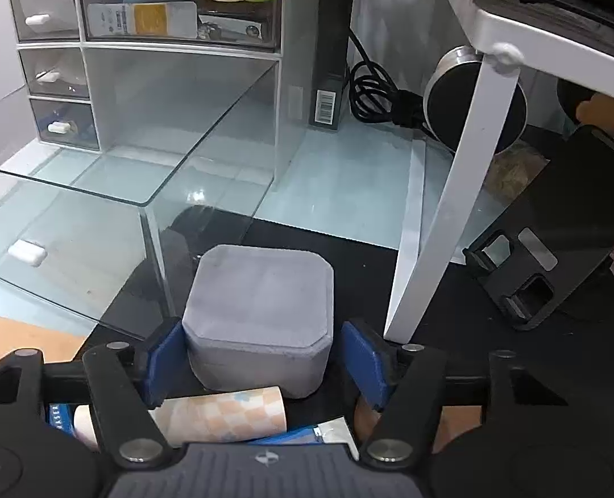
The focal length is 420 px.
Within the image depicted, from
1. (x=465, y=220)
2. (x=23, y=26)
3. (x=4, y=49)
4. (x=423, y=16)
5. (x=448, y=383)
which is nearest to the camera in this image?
(x=448, y=383)

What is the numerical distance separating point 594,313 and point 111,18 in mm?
360

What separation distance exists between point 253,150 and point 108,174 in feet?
0.42

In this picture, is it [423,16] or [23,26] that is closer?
[23,26]

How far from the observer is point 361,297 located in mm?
219

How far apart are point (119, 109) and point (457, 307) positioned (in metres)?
0.26

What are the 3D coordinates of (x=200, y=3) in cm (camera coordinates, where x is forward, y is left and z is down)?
(21.0, 5.9, -14.3)

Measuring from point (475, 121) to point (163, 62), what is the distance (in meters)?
0.21

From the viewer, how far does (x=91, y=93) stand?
26.4 centimetres

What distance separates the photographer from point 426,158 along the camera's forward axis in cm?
32.6

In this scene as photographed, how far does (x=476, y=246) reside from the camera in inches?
9.37

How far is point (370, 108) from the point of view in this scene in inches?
13.97

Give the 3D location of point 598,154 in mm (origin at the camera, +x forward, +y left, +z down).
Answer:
(193, -167, -50)

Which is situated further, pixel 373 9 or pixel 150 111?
pixel 373 9

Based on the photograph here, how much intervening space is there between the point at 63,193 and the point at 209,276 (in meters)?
0.07

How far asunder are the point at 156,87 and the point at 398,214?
0.18 meters

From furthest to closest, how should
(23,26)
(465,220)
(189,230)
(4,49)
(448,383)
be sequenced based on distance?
(4,49) > (23,26) > (189,230) > (465,220) > (448,383)

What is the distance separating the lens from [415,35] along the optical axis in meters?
0.33

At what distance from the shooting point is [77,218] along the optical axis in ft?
0.45

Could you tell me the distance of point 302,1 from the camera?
228 millimetres

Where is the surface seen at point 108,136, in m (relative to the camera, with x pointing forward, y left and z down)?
(0.292, 0.152, -0.086)

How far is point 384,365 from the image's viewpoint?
0.10 metres

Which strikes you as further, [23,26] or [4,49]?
[4,49]
